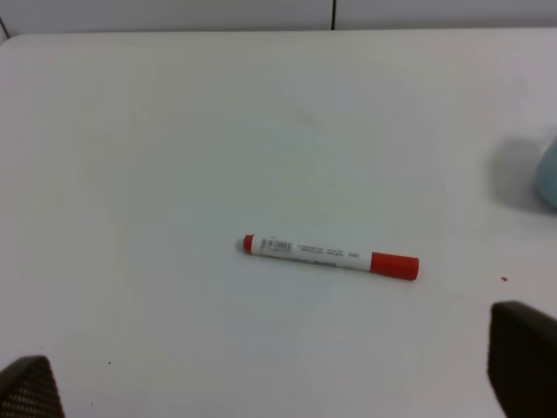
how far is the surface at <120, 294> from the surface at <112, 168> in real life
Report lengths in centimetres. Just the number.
13.8
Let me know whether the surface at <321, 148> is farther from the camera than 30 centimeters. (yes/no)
Yes
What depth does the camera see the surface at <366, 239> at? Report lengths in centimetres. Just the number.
43.8
